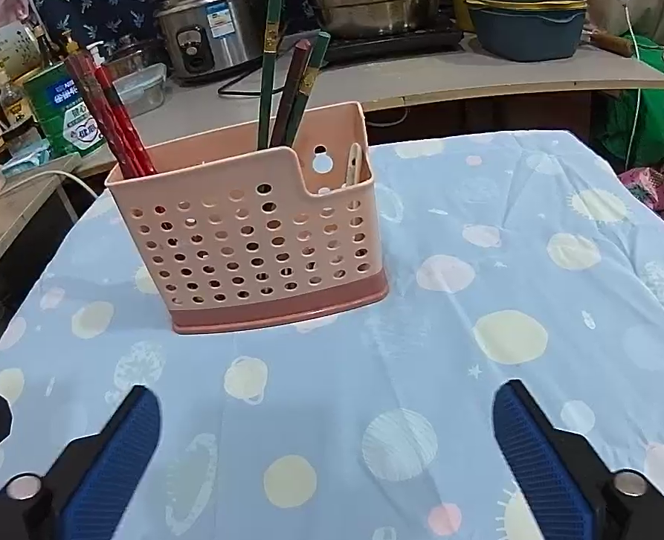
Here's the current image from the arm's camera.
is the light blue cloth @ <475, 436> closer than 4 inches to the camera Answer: no
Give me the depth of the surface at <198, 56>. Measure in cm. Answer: 86.4 centimeters from the camera.
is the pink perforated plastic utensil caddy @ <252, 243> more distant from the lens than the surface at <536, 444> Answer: yes
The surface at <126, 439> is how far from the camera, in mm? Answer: I'd say 86 millimeters.
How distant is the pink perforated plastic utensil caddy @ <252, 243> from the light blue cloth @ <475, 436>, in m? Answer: approx 0.199 meters
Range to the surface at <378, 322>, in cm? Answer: Approximately 34.3 centimeters.
